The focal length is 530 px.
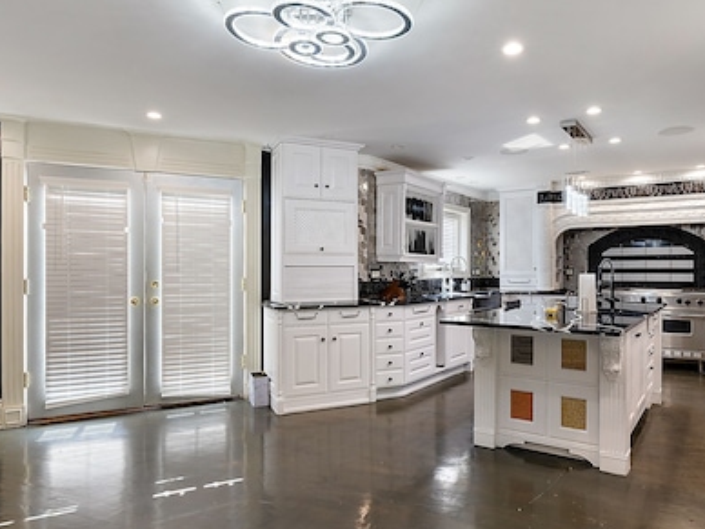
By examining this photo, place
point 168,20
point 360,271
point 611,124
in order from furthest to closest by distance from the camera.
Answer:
point 360,271, point 611,124, point 168,20

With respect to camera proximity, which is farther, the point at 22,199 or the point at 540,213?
the point at 540,213

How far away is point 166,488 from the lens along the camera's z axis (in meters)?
3.28

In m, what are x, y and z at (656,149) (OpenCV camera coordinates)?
(3.33, -1.25, 5.37)

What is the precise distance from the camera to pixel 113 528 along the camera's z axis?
110 inches

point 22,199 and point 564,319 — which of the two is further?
point 22,199

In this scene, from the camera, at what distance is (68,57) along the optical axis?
341 cm

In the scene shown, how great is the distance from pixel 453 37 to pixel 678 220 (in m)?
5.17

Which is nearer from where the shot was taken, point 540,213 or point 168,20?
point 168,20

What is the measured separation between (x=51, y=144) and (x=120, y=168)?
21.4 inches

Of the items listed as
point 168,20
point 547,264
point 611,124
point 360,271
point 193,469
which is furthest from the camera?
point 547,264

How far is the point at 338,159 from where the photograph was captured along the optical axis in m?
5.46

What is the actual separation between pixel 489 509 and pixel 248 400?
3.15 m

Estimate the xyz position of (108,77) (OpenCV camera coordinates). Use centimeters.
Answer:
(-160, -125, 373)

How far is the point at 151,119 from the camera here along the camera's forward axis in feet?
15.5

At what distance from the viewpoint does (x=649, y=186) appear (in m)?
6.64

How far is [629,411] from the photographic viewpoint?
3.37 m

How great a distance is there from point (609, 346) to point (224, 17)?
2843 mm

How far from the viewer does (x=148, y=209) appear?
516cm

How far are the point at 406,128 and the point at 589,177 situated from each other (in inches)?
140

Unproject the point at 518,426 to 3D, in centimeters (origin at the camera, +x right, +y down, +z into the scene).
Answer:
(119, 114, 359)

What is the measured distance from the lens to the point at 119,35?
3.07 meters

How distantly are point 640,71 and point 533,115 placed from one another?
1.09 meters
